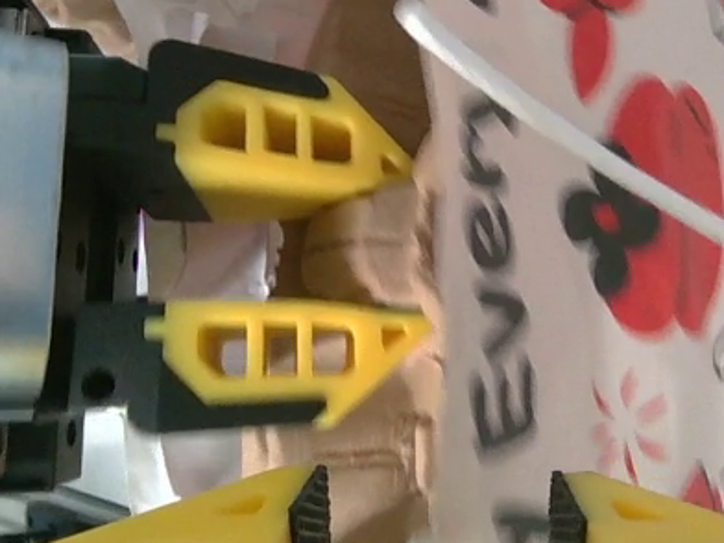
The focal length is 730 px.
How far off is the bag wall @ [488, 409] from whoever took this picture?
122 millimetres
What's the depth of the surface at [268, 390] in this frame?
149 millimetres
How far away from the viewer does the surface at [593, 423] sit?
140 millimetres
Is the surface at [444, 150] or the surface at [296, 287] the nearer one?
The surface at [444, 150]
From the camera, how far is the surface at [65, 307]?
139 millimetres
Give me the range from the camera to the surface at [257, 202].
172 millimetres
Measure how far the surface at [268, 390] and the bag wall @ [488, 409] are from each other.
48 millimetres
is the surface at [189, 78] further away than 96 millimetres from cam
Yes
